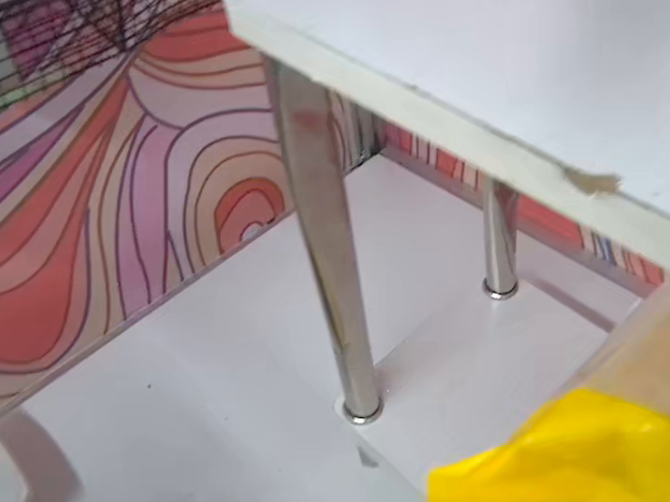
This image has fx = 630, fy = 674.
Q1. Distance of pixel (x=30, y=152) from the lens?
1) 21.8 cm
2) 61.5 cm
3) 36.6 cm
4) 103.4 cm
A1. 2

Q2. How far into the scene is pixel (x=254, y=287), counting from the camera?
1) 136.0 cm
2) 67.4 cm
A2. 2

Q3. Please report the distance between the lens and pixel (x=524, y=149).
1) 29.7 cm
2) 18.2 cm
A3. 2

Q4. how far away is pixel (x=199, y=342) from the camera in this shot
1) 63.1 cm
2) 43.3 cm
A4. 1

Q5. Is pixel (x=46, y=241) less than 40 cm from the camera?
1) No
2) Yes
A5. 1

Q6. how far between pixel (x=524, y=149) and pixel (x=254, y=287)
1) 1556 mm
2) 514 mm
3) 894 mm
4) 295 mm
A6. 2

